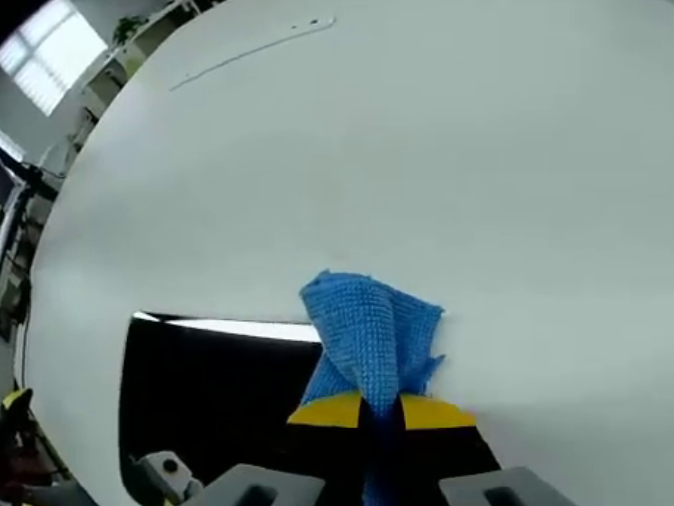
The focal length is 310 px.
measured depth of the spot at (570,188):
0.14 metres
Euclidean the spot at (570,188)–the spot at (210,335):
0.23 metres
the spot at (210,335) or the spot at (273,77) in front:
the spot at (210,335)
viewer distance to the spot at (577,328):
0.11 metres
